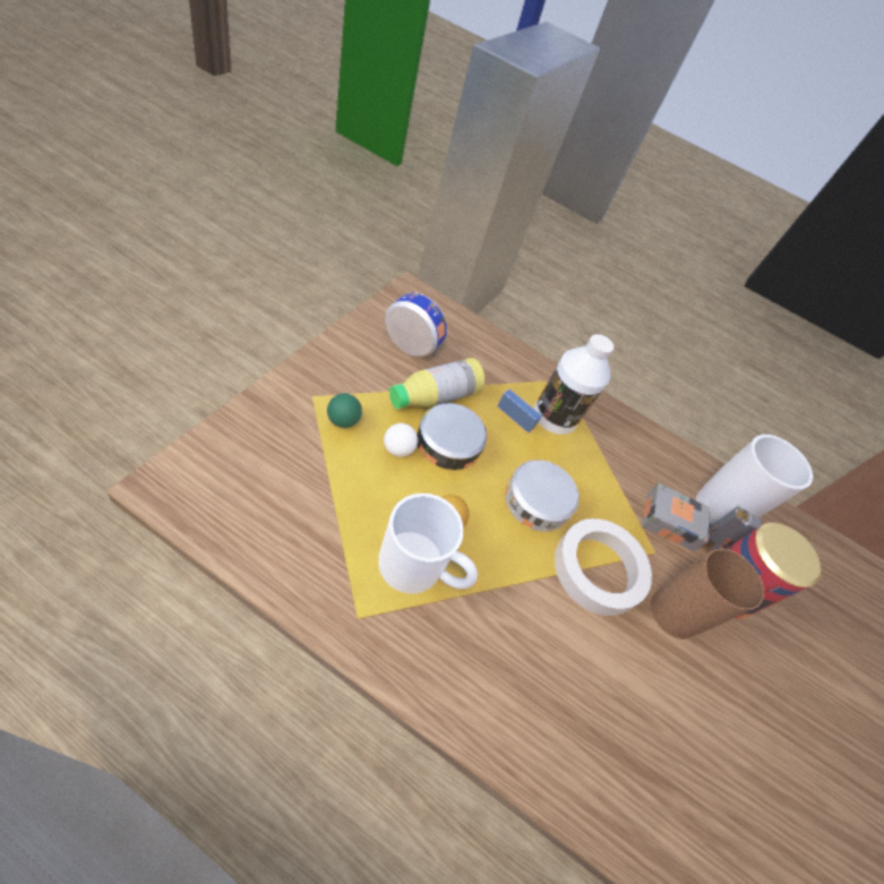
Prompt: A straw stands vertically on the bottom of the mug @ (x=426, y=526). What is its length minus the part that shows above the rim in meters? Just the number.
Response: 0.078

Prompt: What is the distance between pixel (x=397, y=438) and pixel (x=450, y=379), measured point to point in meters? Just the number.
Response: 0.118

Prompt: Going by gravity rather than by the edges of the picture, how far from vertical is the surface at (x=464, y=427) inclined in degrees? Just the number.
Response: 90

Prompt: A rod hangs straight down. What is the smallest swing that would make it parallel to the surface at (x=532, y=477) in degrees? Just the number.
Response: 90

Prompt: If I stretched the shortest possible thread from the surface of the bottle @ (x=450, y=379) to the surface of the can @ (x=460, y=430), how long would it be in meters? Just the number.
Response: 0.009

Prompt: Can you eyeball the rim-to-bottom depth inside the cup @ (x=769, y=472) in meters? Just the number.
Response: 0.115

